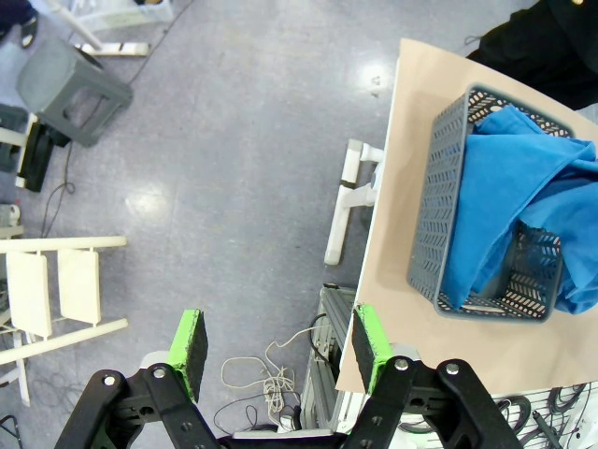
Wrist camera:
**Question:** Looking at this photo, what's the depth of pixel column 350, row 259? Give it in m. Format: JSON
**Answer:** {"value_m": 1.370}

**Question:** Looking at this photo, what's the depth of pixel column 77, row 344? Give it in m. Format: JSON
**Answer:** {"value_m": 1.329}

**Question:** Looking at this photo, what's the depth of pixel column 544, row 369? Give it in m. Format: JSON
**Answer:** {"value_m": 0.536}

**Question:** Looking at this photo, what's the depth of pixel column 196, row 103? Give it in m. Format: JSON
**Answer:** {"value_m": 1.313}

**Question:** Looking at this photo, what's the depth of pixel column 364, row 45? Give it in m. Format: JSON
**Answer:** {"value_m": 1.333}

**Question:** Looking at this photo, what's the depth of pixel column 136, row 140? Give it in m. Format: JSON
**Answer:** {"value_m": 1.308}

